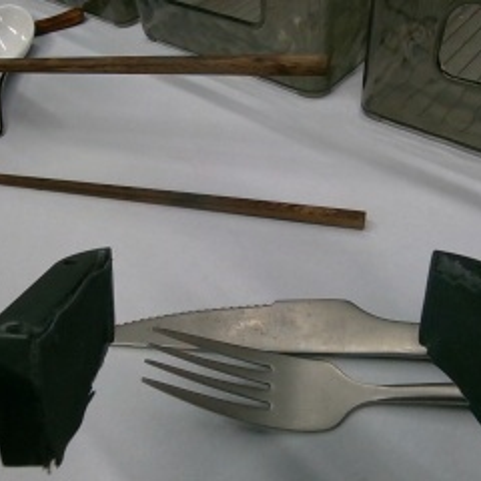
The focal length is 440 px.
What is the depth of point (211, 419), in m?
0.133
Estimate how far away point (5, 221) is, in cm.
20.4
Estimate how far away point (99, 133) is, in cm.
23.8
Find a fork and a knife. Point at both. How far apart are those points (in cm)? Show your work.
Fork: pixel (305, 395), depth ≈ 13.3 cm
Knife: pixel (299, 325), depth ≈ 14.8 cm
Difference across the image ≈ 1.8 cm
Depth difference = 14.8 - 13.3 = 1.5 cm
Distance = √(difference across the image² + depth difference²) = √(1.8² + 1.5²) = 2.3 cm
